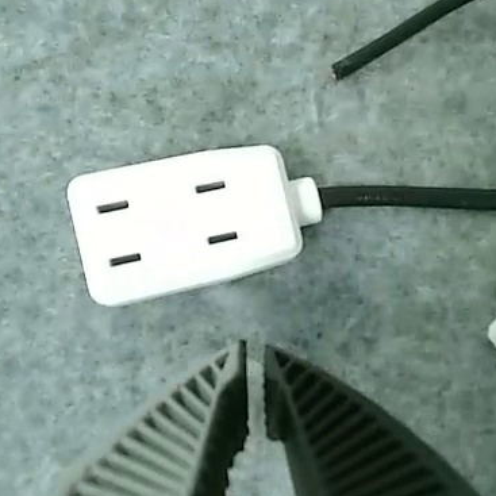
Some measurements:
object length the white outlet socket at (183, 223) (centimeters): 5.6
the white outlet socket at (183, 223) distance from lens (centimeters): 13.7
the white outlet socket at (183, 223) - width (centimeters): 2.9
